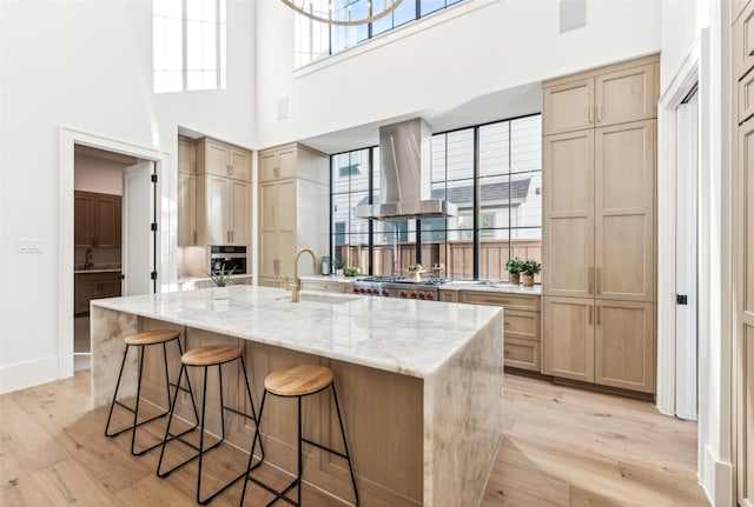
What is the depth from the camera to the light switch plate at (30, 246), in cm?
310.7
